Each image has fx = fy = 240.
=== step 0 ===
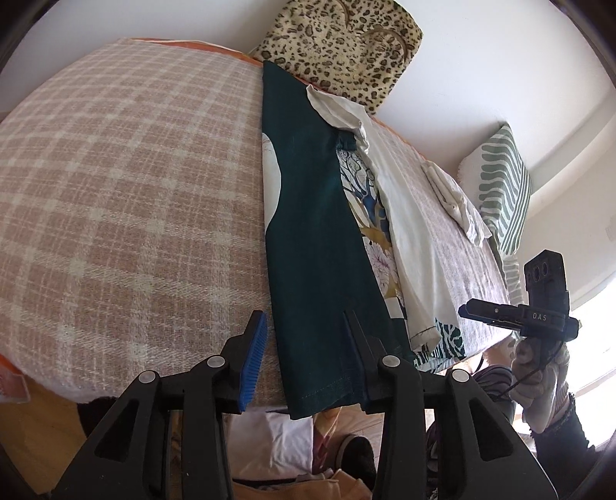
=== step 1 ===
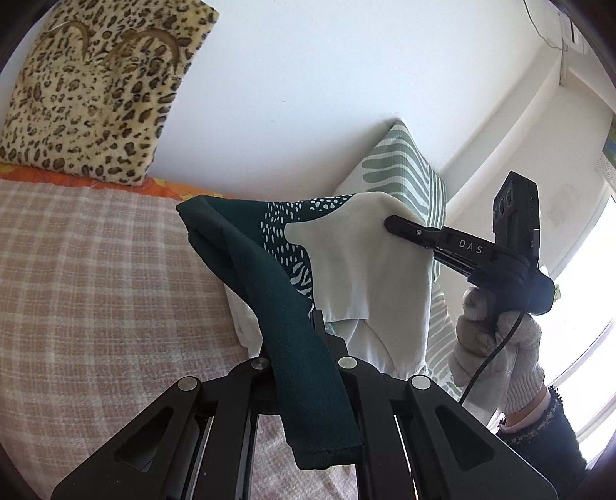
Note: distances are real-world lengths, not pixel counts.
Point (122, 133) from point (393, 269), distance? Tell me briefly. Approximately 42.9 centimeters.
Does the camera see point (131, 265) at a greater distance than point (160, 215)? Nope.
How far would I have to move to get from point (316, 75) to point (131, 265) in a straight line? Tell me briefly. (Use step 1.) roughly 52.4 centimeters
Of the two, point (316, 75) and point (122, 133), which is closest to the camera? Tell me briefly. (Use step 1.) That would be point (122, 133).
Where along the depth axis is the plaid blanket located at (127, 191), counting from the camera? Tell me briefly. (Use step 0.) Depth: 13.4 centimeters.
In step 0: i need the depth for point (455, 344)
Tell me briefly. Close to 22.8 centimeters.
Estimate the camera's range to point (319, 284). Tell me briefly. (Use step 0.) 17.5 centimeters.
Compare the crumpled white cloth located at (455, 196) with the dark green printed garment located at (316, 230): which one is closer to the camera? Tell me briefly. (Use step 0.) The dark green printed garment is the nearer one.
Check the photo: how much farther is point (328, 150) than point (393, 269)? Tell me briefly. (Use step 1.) Point (328, 150) is 40.1 centimeters farther back.
